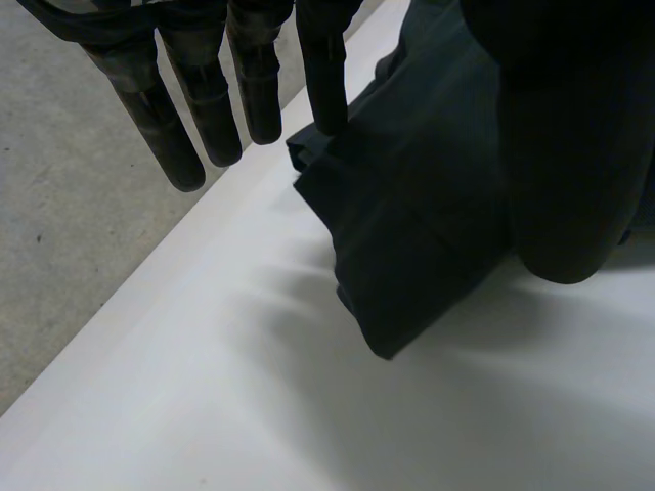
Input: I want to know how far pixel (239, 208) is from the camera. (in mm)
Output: 458
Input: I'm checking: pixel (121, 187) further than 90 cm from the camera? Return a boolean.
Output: false
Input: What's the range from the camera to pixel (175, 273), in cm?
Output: 43.9
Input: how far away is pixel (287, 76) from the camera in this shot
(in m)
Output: 0.610
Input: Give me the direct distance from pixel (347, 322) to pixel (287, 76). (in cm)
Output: 46.8
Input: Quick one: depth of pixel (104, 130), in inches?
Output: 18.6
